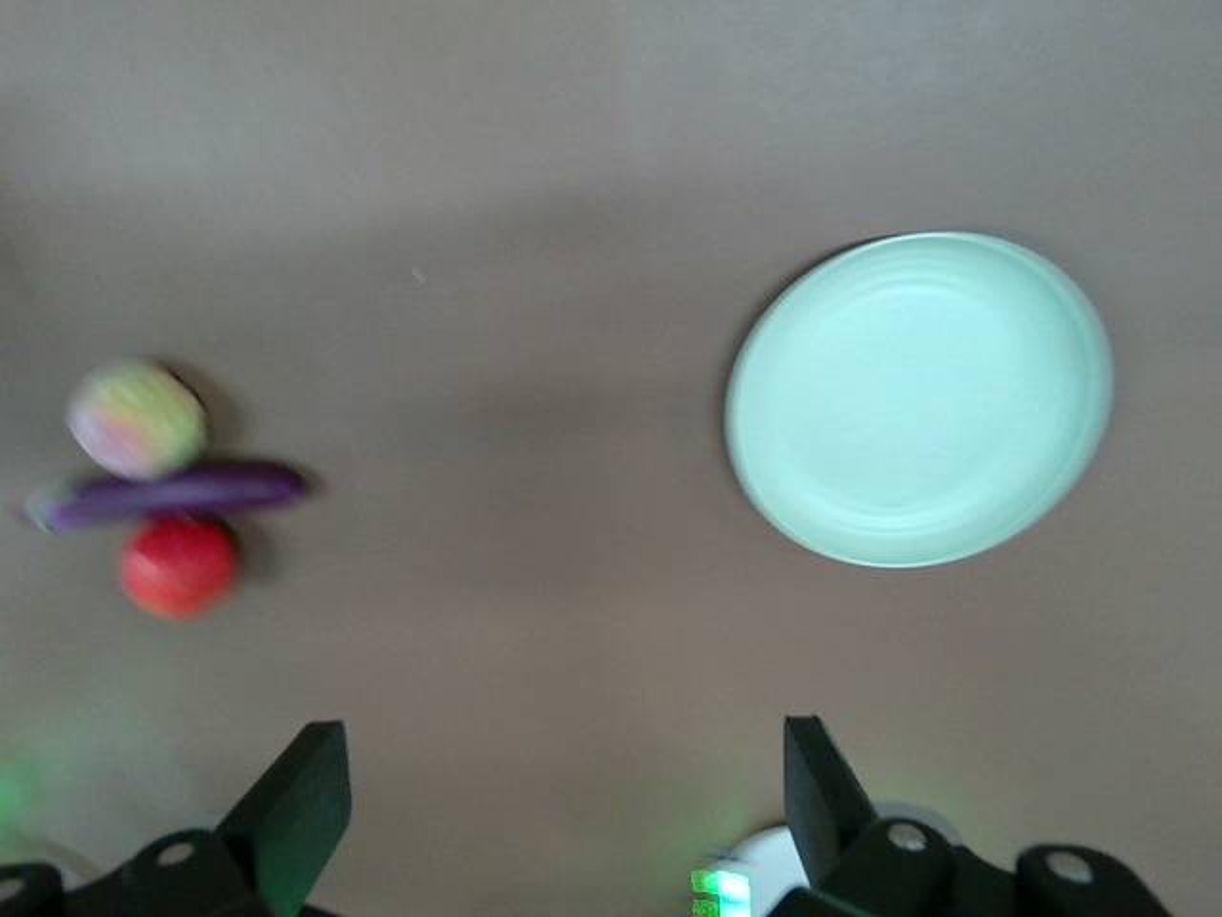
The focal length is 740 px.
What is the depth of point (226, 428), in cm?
56.1
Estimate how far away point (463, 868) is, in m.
0.75
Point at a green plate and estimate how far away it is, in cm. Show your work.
Position in the image: (919, 402)
Opposite edges: (728, 400), (1110, 400)
Span in pixels = 1110 - 728 = 382 px
True span ≈ 23.8 cm
Depth = focal length · true span / span in pixels = 740 · 23.8 / 382 = 46.1 cm
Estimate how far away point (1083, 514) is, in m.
0.51
